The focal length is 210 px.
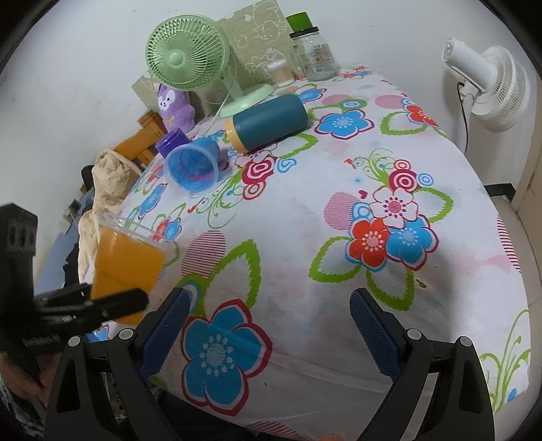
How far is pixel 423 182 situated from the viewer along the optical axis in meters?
0.139

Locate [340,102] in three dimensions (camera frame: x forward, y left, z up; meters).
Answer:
(0.279, -0.115, 0.210)

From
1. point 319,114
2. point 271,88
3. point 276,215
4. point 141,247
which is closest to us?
point 141,247

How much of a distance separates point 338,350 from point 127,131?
103.3 cm

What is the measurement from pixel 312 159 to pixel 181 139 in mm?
220

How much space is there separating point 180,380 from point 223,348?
0.180ft

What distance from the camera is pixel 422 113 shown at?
0.189 m

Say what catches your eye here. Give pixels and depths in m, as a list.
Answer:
- flowered tablecloth [305, 237]: 0.163 m

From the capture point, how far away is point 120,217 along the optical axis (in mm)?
425

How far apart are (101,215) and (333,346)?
821 mm

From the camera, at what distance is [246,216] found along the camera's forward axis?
0.684 feet

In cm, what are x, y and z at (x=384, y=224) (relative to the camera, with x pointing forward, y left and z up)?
(13.6, -8.5, 0.5)

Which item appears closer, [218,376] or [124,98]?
[218,376]

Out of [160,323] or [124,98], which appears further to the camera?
[124,98]

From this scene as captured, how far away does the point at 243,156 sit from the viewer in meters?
0.289

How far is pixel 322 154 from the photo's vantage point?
21.4 centimetres

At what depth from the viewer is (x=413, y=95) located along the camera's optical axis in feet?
1.450

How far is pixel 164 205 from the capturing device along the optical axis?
1.062 ft
